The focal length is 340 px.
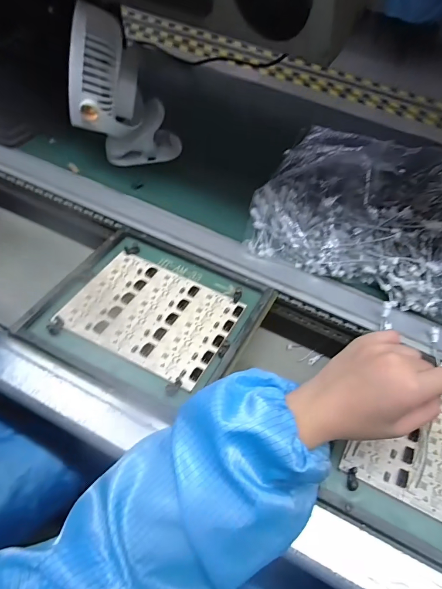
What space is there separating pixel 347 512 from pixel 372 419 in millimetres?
113

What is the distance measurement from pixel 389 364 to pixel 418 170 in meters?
0.39

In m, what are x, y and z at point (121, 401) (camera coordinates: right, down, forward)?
(-0.099, 0.117, 0.374)

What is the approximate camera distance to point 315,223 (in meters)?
0.48

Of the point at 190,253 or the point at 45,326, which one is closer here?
the point at 45,326

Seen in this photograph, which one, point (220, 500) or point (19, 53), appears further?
point (19, 53)

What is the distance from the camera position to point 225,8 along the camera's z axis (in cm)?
52.3

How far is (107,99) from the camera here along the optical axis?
512 mm

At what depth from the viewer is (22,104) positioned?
61.9 cm

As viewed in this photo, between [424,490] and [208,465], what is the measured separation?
21.6 cm

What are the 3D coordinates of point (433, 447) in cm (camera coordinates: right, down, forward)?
(22.3, 16.2, 31.5)

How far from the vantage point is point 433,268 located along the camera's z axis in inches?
15.25

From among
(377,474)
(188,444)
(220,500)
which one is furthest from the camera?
(377,474)

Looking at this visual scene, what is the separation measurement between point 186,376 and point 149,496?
13.6 cm

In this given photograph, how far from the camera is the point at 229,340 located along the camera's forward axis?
40.1 cm

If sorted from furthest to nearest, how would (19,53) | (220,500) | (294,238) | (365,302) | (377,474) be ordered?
(19,53)
(294,238)
(365,302)
(377,474)
(220,500)

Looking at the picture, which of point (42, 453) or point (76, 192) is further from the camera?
point (76, 192)

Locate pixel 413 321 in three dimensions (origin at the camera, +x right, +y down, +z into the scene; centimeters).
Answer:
(24.8, 3.7, 40.2)

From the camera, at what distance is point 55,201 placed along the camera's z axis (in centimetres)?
58.4

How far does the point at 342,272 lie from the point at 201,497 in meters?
0.31

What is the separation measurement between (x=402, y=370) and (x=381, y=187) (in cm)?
36.3

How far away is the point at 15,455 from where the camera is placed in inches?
20.31

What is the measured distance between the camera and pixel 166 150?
62.3cm
